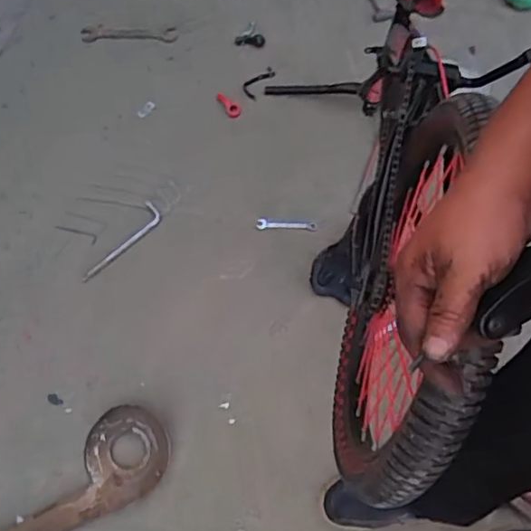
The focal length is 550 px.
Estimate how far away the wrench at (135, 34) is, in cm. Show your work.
Opposite edges: (80, 34), (177, 34)
True span parallel to the image plane ≈ 28.8 cm
Apparent span = 177 - 80 = 97 px
Depth = focal length × true span / apparent span = 550 × 28.8 / 97 = 163.3 cm
